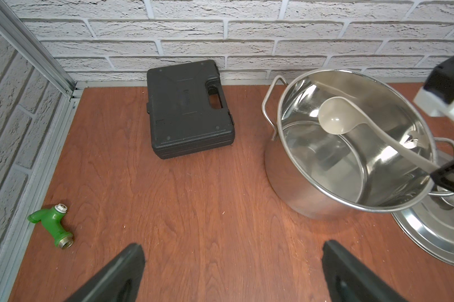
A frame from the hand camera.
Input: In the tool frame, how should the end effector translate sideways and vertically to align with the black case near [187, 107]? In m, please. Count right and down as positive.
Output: [-0.111, 0.049]
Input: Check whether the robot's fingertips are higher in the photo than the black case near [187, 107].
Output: no
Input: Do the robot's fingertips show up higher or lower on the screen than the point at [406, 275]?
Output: higher
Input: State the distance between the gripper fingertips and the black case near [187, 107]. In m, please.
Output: 0.389
